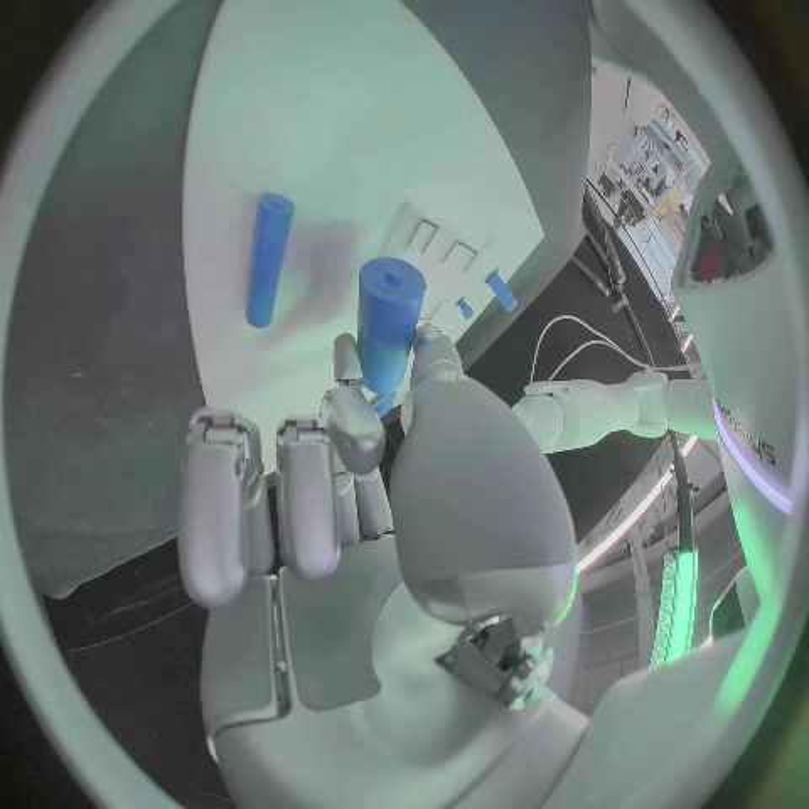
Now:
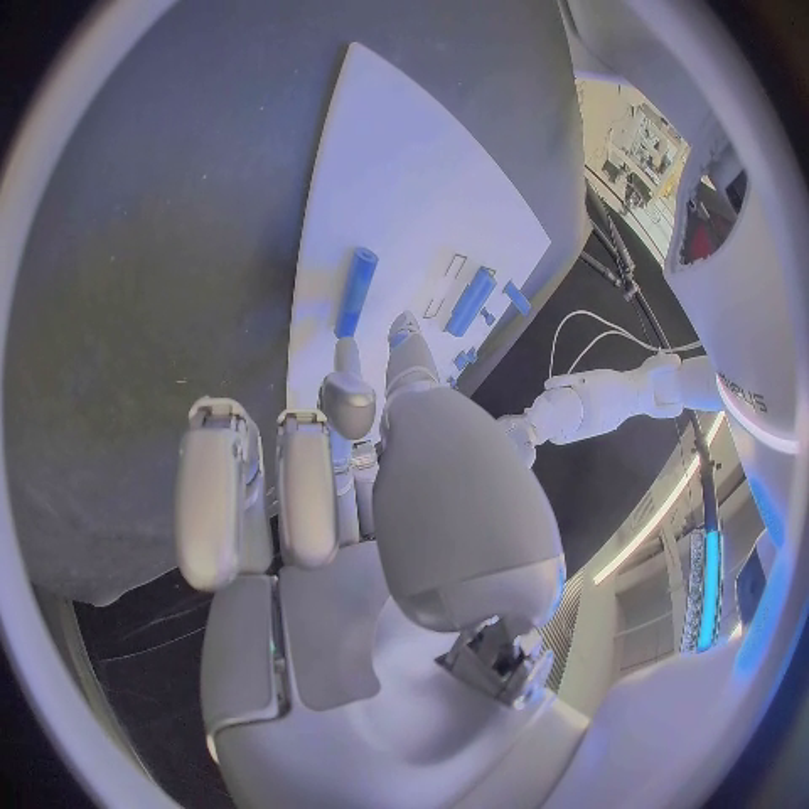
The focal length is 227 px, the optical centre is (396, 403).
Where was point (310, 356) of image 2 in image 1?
[224, 342]
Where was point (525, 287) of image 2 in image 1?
[511, 281]
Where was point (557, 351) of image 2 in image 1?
[540, 355]
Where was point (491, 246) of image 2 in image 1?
[474, 222]
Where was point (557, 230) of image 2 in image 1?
[551, 224]
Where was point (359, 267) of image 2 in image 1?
[266, 218]
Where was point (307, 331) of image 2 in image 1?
[213, 310]
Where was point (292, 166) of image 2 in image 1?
[171, 82]
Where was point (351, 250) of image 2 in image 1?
[263, 196]
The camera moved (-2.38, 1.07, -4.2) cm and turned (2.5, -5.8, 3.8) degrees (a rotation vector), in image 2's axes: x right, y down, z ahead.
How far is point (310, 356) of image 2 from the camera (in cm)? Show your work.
Match in image 1: (224, 342)
Lens distortion: too large to triangulate
Depth ≈ 15.4 cm
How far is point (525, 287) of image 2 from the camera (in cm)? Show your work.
Match in image 1: (511, 281)
Lens distortion: too large to triangulate
Depth ≈ 36.2 cm
